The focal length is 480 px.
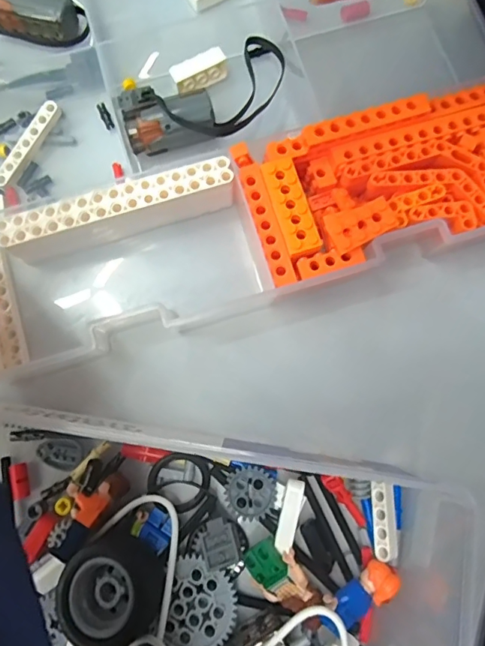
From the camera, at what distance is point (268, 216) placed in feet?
0.772

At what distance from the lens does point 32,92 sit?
0.271 metres

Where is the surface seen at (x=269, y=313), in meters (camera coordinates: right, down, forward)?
(0.015, -0.006, 0.260)

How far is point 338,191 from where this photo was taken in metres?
0.247

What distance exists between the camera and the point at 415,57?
28.4 centimetres

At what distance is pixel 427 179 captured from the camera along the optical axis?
9.50 inches

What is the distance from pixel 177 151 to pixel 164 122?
2.0 cm

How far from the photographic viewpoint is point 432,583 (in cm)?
22.6

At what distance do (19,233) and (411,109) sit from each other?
0.204 meters

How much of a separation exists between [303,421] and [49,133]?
21.3 centimetres

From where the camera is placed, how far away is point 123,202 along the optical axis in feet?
0.775

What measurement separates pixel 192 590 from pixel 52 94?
27.1 cm

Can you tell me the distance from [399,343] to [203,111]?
0.534 feet

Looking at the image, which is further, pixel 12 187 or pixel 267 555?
pixel 12 187

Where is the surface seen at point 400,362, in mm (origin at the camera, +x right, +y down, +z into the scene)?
(83, 20, 257)

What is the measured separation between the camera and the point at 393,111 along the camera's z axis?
0.238m

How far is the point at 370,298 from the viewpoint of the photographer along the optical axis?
262mm

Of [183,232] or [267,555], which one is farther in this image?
[183,232]

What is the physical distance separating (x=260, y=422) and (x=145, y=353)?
0.069 meters

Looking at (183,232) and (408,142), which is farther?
(183,232)

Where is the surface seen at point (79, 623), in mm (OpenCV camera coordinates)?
(-68, 124, 209)
